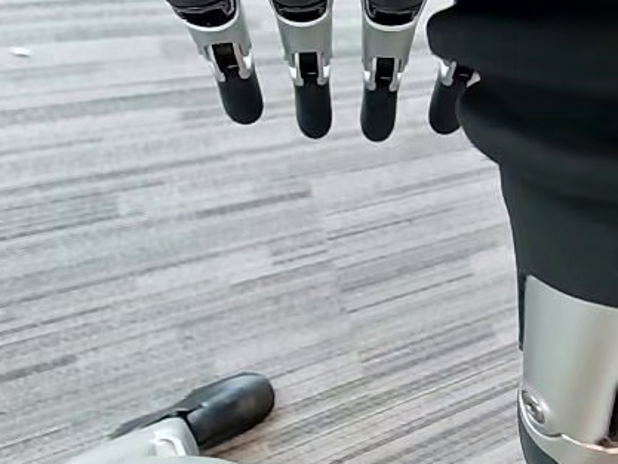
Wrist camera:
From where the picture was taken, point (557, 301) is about 6.3 centimetres away.
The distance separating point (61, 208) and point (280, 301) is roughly 28.3 centimetres.
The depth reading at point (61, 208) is 57.4 centimetres.
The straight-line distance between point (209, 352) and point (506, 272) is 45.1 centimetres.
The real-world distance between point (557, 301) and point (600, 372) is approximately 1.2 centimetres.
